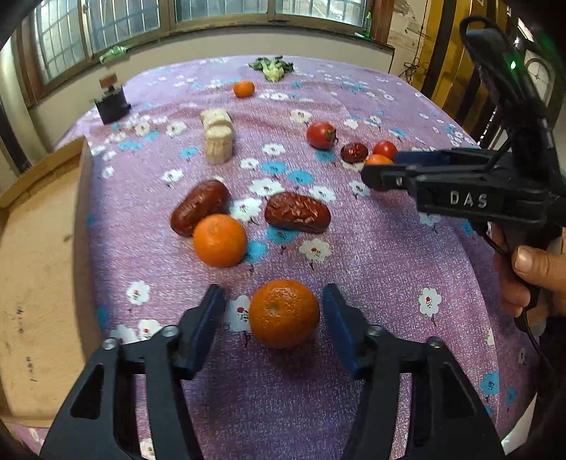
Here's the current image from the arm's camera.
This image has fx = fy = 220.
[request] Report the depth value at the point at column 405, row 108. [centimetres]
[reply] 33.6 centimetres
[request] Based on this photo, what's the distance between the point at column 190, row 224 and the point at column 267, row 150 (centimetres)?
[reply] 11.7 centimetres
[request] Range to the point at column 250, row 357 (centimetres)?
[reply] 10.5 centimetres
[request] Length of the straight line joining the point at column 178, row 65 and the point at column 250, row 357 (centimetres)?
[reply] 74.4 centimetres
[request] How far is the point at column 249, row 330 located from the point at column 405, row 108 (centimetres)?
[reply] 48.0 centimetres
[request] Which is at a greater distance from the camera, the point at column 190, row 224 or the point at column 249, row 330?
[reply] The point at column 190, row 224
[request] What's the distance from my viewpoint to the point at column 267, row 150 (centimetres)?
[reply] 20.9 centimetres
